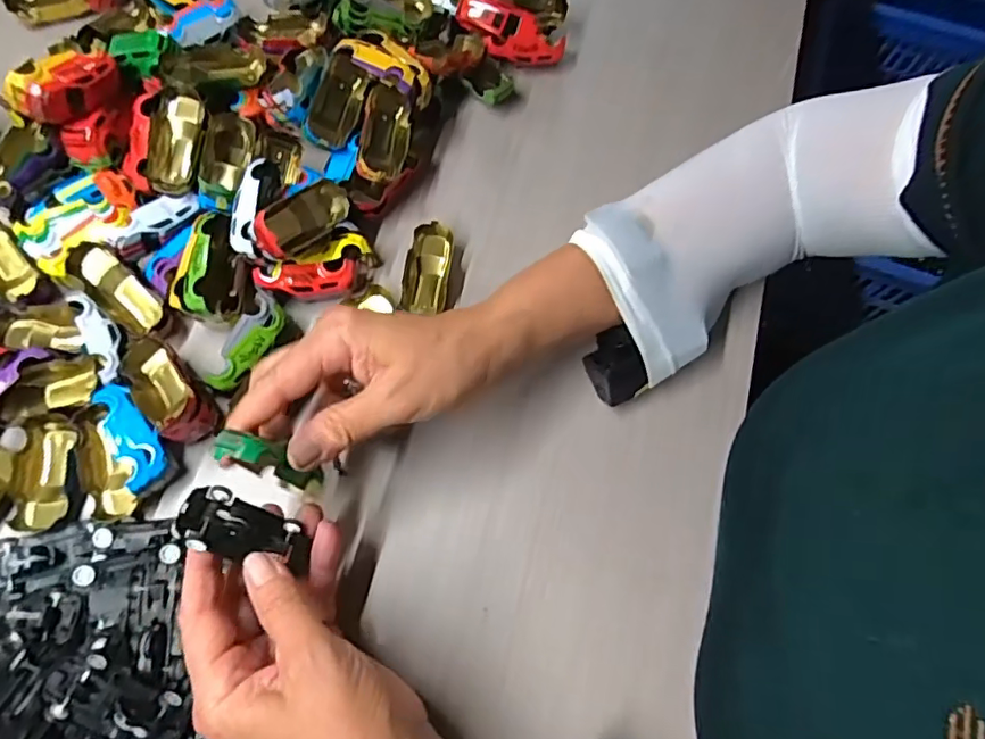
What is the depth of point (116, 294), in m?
0.38
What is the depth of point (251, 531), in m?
0.30
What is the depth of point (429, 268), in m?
0.40
